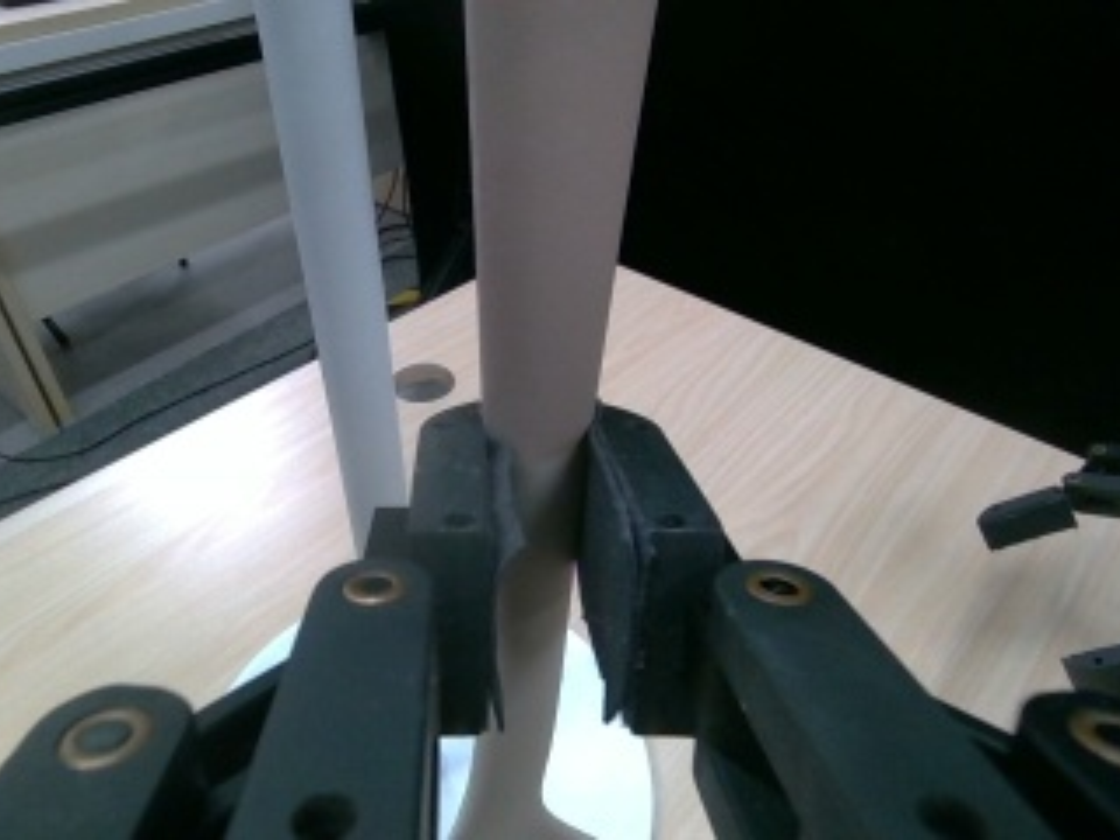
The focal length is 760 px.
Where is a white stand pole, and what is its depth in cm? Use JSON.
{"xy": [365, 428], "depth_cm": 21.2}
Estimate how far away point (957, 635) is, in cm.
40.1
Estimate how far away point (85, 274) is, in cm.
152.8
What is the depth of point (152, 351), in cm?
185.2
